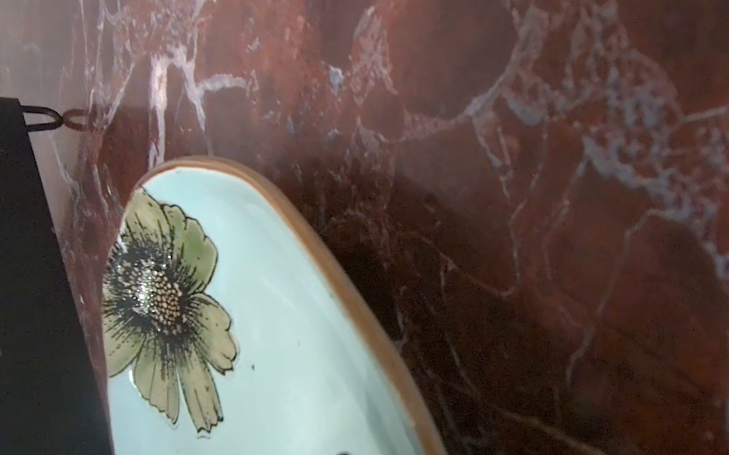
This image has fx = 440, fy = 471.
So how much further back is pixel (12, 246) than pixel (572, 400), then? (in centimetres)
16.5 cm.

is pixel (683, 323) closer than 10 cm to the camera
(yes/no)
Yes.

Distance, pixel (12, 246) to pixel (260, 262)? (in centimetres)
19.0 cm.

